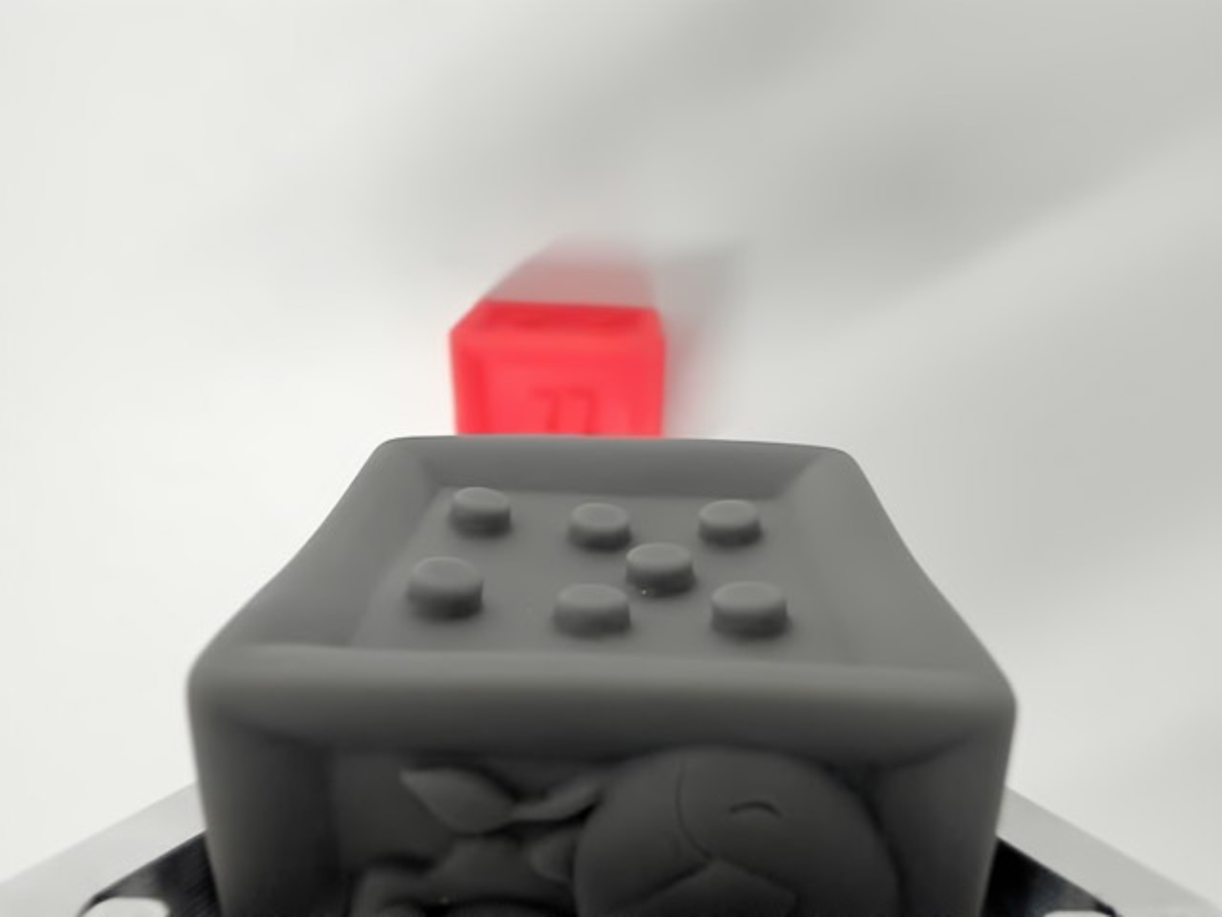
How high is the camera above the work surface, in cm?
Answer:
About 29.1 cm.
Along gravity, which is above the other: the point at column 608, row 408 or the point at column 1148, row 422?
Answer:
The point at column 608, row 408.
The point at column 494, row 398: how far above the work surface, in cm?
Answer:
About 5.1 cm.
